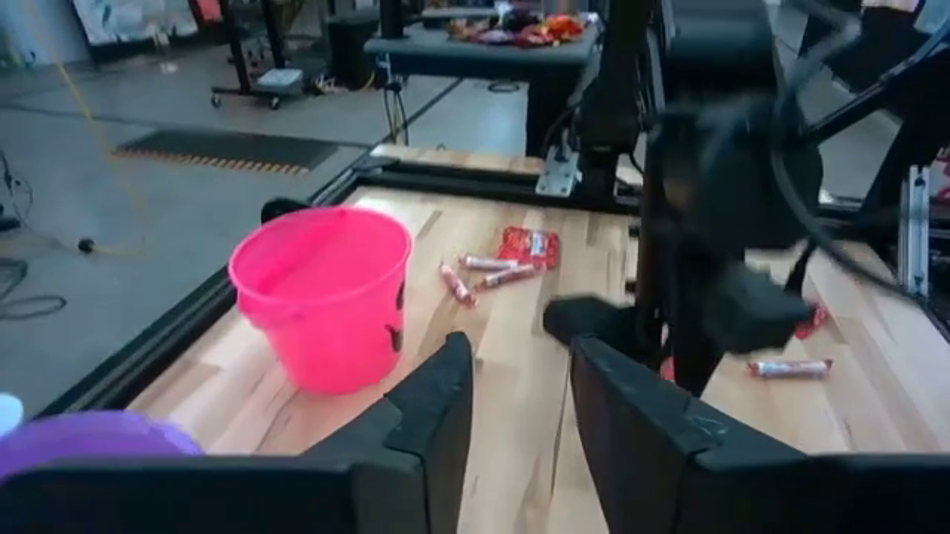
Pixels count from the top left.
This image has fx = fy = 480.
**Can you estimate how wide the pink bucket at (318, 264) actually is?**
12.3 cm, roughly.

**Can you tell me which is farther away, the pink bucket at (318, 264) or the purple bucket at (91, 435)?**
The pink bucket, it's more distant.

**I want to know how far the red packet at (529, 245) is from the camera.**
61.1 cm, roughly.

